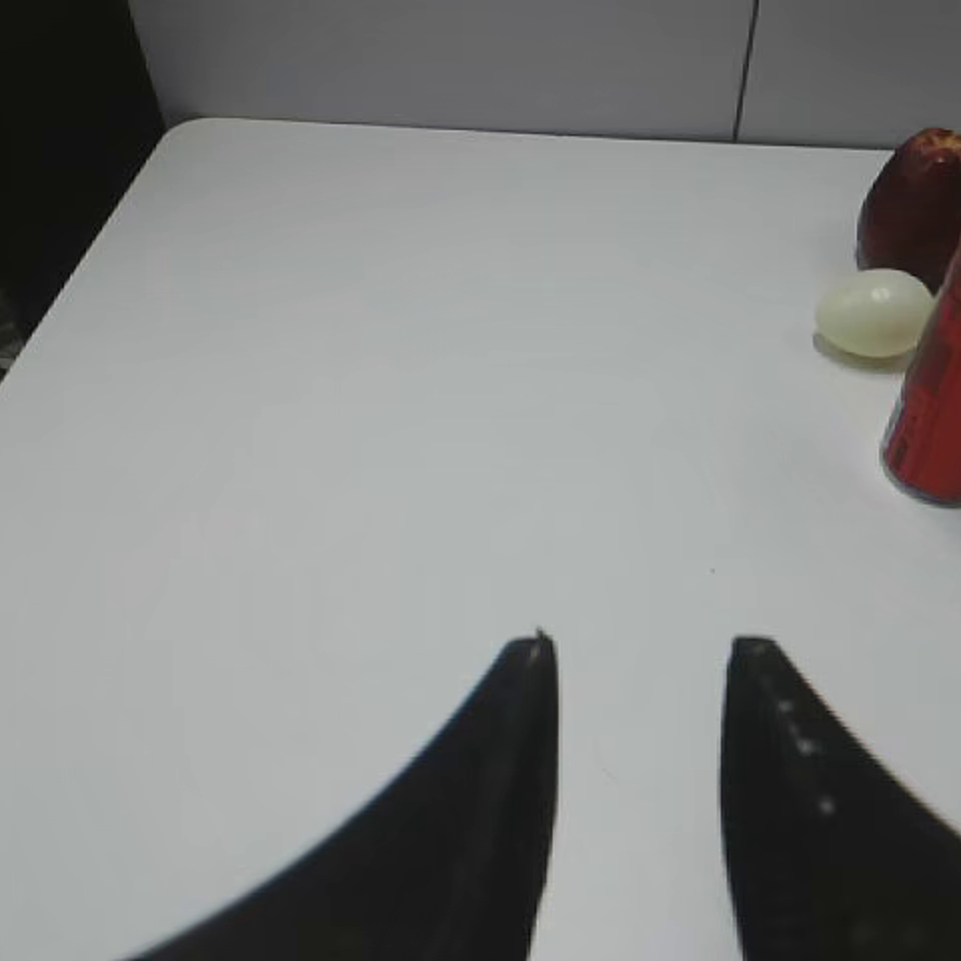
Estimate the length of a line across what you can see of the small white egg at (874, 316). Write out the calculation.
Actual size ≈ 4.3 cm
Opposite edges: (874, 271), (874, 357)
Size in the image = 357 - 271 = 86 px
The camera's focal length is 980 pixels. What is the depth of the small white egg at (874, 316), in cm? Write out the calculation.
Distance from the camera = focal length × actual size / size in the image = 980 × 4.3 / 86 = 49.0 cm
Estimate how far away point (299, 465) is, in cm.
44.4
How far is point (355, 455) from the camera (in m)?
0.449
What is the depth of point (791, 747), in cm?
9.1
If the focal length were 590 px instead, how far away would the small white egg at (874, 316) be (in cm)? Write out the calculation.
Distance from the camera = focal length × actual size / size in the image = 590 × 4.3 / 86 = 29.5 cm
